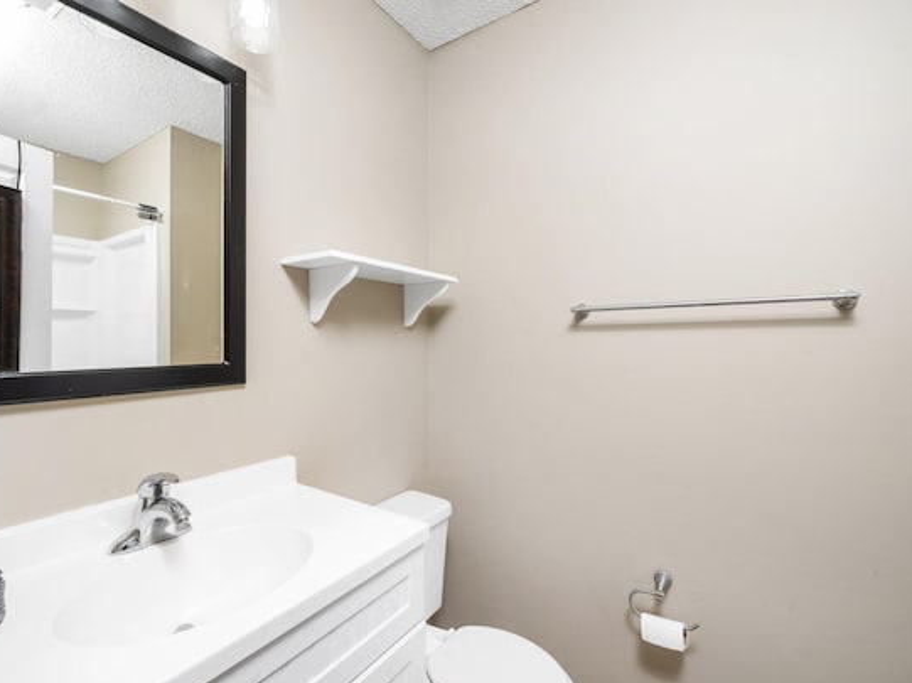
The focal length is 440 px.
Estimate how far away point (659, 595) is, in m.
1.31
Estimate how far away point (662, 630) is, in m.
1.25
